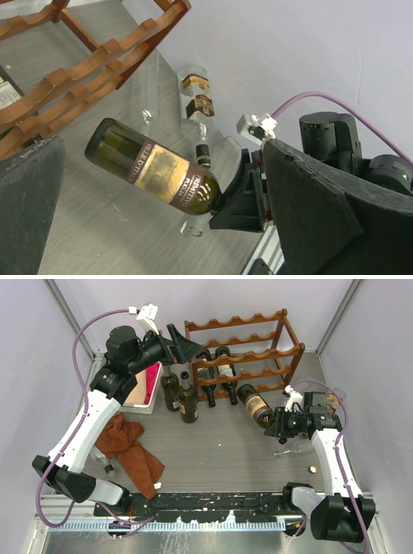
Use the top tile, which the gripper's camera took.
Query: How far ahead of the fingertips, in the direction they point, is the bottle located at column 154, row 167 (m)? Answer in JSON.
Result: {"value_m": 0.144}
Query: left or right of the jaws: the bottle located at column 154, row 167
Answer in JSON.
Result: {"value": "left"}
